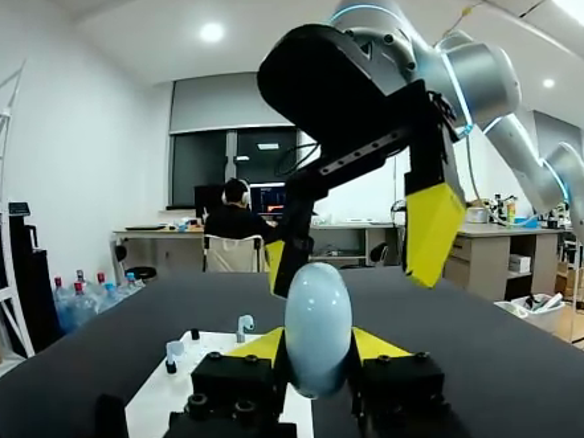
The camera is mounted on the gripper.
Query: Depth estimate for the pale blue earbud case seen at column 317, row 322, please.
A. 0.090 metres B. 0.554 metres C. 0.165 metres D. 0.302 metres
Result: A
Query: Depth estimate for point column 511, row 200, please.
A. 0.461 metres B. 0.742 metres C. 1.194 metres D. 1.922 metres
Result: D
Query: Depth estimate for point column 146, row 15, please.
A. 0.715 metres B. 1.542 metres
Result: B
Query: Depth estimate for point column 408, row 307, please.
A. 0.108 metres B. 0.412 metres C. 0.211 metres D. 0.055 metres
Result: B
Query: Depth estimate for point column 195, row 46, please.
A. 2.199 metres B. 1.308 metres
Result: A
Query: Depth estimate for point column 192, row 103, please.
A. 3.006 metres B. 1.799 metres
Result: A
